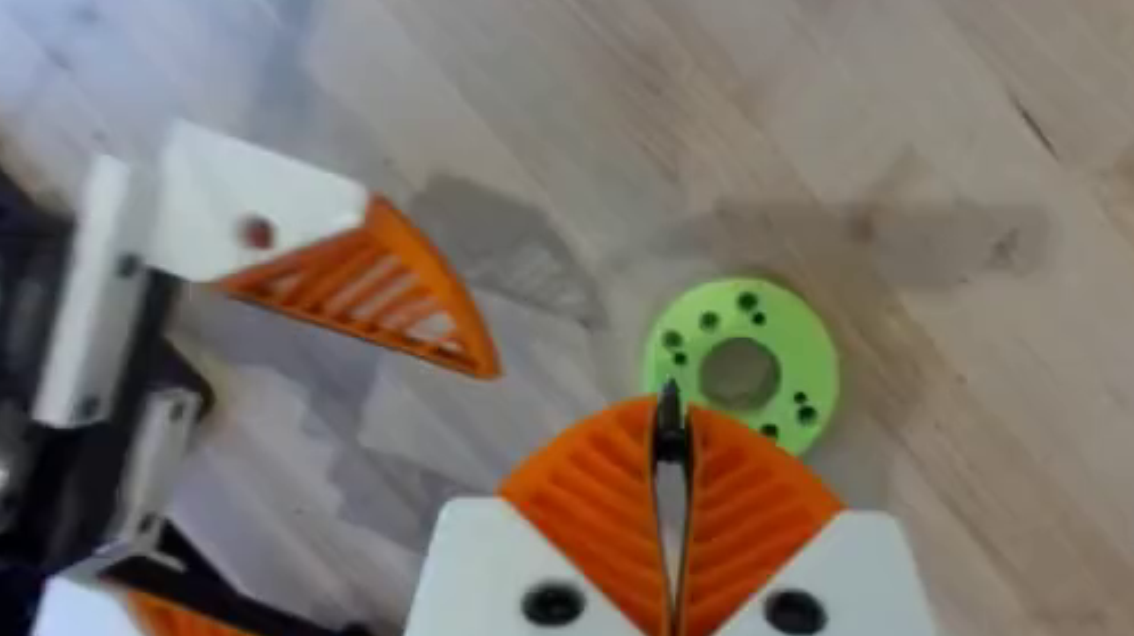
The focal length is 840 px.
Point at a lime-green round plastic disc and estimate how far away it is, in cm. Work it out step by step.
Position in the image: (738, 315)
Endpoints: (660, 315), (837, 392)
Span in pixels = sqrt((837 - 660)^2 + (392 - 315)^2) = 193 px
True span: about 8.8 cm
Depth = focal length * true span / span in pixels = 840 * 8.8 / 193 = 38.3 cm
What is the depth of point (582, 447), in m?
0.16
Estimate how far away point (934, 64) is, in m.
0.36
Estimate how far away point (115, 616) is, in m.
0.24
